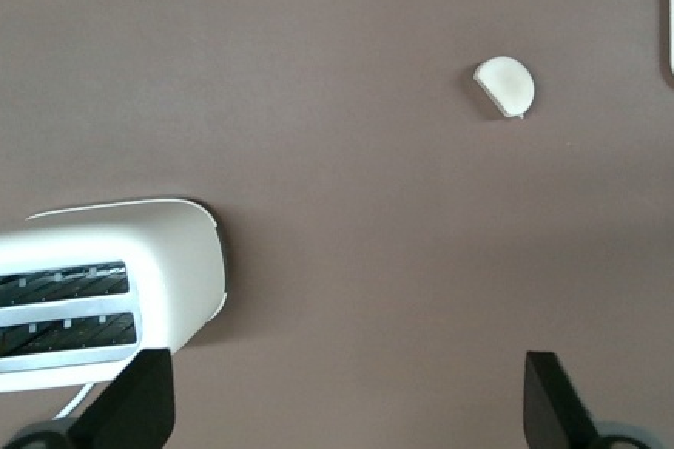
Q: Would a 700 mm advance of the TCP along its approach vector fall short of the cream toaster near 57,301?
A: no
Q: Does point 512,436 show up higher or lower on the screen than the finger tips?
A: lower
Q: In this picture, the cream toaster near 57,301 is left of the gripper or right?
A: left
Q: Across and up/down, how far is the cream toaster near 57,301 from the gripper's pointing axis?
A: left: 268 mm, down: 86 mm
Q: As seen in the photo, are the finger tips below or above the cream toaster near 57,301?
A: below
